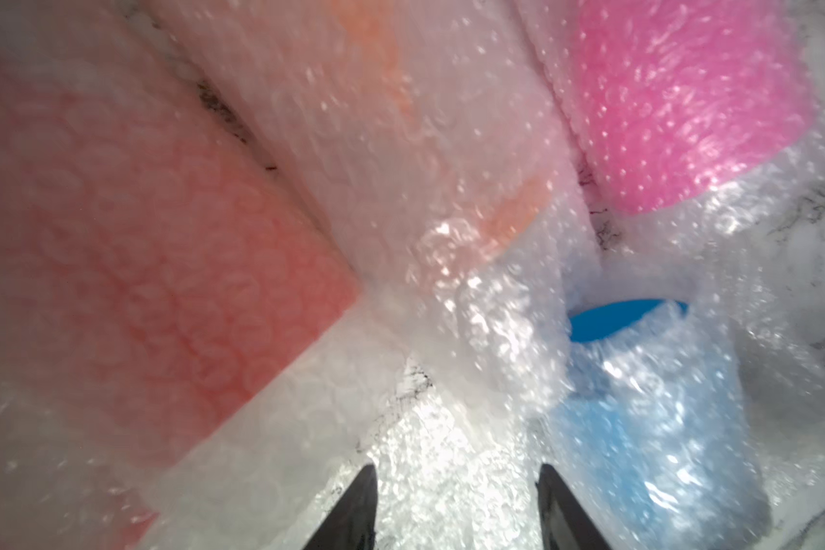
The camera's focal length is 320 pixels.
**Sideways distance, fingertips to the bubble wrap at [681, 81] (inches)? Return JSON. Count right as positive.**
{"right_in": 3.5}

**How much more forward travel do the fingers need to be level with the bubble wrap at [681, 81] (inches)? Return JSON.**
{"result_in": 3.3}

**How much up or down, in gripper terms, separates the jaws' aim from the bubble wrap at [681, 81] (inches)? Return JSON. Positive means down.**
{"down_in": -4.0}

